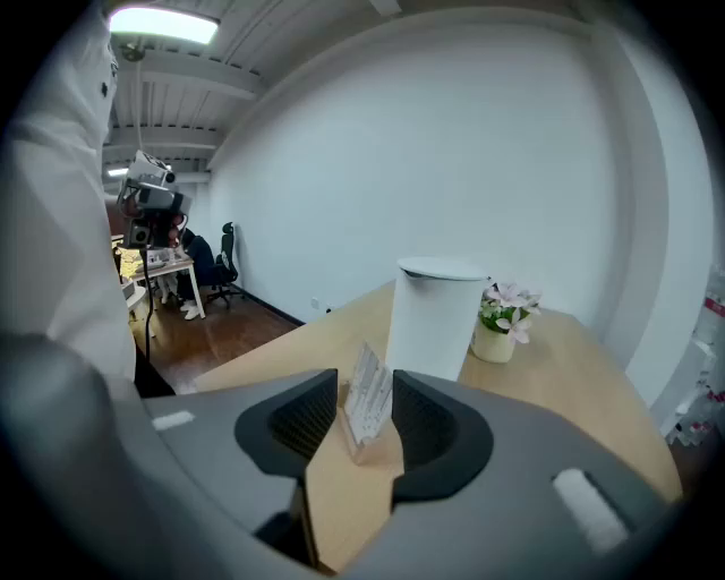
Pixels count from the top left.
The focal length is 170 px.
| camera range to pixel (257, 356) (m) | 0.338 |
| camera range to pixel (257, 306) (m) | 2.252 |
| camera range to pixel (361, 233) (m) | 1.072 |
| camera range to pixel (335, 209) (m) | 1.134 |
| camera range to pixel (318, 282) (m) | 1.433 |
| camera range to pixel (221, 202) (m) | 2.382 |
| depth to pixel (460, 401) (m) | 0.061 |
